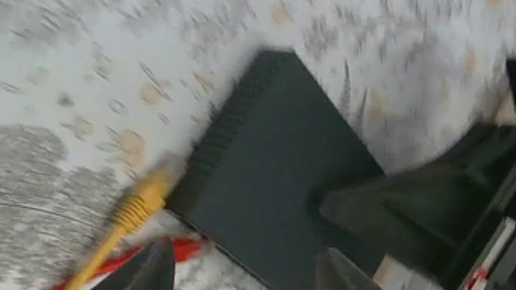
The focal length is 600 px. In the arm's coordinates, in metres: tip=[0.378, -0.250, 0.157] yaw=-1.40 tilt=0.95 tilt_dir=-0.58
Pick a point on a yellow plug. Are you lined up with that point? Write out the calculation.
Yellow plug: pixel (146, 196)
Where the gripper would land if lowered straight down: (20, 173)
Gap right in the picture ≈ 0.056 m
Gap up in the picture ≈ -0.018 m
Picture right, in the arm's axes = (cos(yaw), sin(yaw)) = (cos(-1.40), sin(-1.40)) = (0.170, -0.985)
Picture up, in the arm's axes = (-sin(yaw), cos(yaw)) = (0.985, 0.170)
Move = gap right × picture right + gap up × picture up = 0.056 × (0.170, -0.985) + (-0.018) × (0.985, 0.170) = (-0.008, -0.058) m
Target = tip + move = (0.378, -0.250) + (-0.008, -0.058) = (0.370, -0.308) m
Distance to move = √((-0.008)² + (-0.058)²) = 0.059 m
Lined up (within 0.02 m)? 0.059 ≥ 0.02, so no
